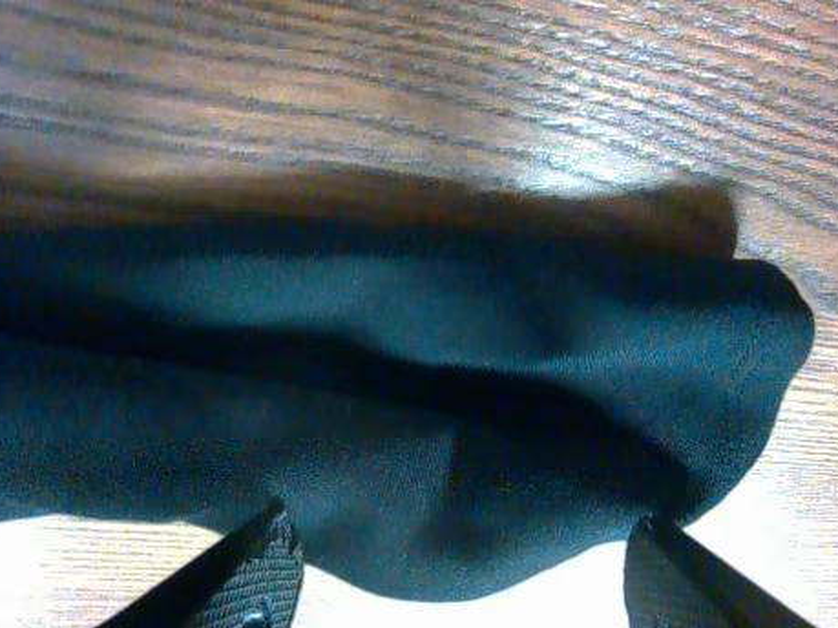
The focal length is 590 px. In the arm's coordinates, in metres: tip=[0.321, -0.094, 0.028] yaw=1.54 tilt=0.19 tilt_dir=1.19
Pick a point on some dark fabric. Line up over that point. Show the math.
Dark fabric: at (486, 393)
Going straight down, the gripper lands at: (448, 486)
Offset right in the picture ≈ 0.010 m
Offset up in the picture ≈ 0.012 m
Picture right, in the arm's axes = (cos(yaw), sin(yaw)) = (cos(1.54), sin(1.54)) = (0.031, 1.000)
Picture up, in the arm's axes = (-sin(yaw), cos(yaw)) = (-1.000, 0.031)
Move = offset right × picture right + offset up × picture up = 0.010 × (0.031, 1.000) + 0.012 × (-1.000, 0.031) = (-0.012, 0.010) m
New position = tip + move = (0.321, -0.094) + (-0.012, 0.010) = (0.309, -0.084) m
Length of the move = √((-0.012)² + 0.010²) = 0.016 m
Already lined up (within 0.02 m)? 0.016 < 0.02, so yes
